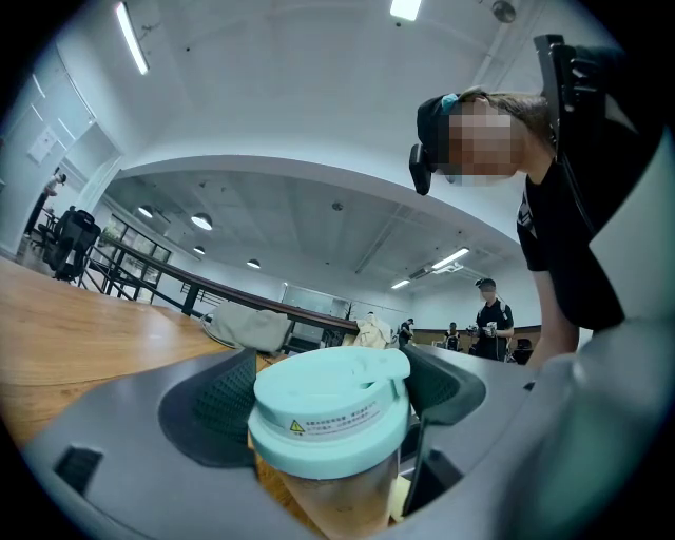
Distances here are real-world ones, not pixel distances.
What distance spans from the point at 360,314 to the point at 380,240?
253.8cm

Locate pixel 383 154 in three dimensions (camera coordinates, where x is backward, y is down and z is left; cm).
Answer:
(-133.2, -114.7, -46.8)

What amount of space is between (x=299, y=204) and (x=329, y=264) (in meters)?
2.540

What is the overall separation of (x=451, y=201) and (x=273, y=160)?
166.9cm

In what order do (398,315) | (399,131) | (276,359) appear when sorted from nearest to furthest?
(276,359)
(399,131)
(398,315)

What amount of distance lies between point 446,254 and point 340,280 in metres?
3.363

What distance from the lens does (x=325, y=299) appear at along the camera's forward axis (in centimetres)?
520.5

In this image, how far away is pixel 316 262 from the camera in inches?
216.41

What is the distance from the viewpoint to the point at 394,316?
5286 millimetres

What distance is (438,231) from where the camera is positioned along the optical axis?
10.329ft

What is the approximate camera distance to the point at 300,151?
4.022 ft

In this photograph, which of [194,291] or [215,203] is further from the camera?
[215,203]

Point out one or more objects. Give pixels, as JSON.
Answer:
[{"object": "lid", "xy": [329, 400]}]

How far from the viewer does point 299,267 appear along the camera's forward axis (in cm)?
533.0

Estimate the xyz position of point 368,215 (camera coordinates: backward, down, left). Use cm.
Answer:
(-340.2, -122.5, -72.8)

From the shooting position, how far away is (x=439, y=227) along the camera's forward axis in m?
3.030

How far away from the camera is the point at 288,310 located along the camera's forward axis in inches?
32.28
